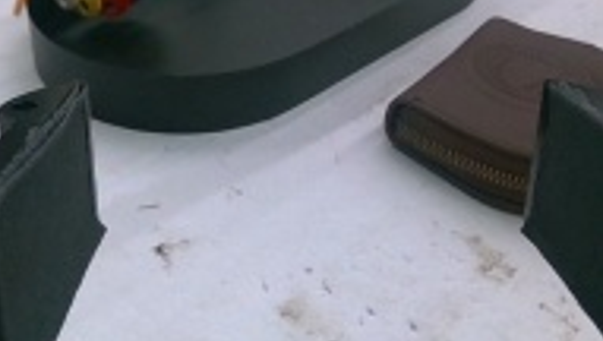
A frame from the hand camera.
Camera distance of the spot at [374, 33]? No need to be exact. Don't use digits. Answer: Thirty-four centimetres
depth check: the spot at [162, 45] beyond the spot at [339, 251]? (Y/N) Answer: Y
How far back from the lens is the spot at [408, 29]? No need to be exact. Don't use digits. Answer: Thirty-six centimetres
